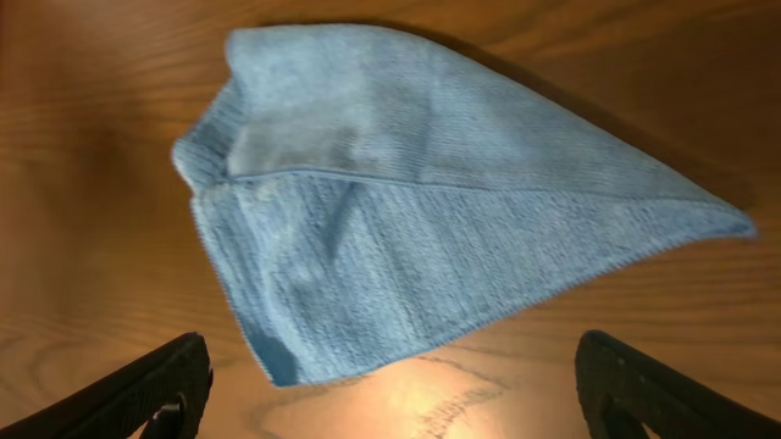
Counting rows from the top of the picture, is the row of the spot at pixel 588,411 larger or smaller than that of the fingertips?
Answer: larger
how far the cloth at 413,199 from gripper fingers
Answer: 0.150 metres
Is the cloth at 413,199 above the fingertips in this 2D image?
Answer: yes
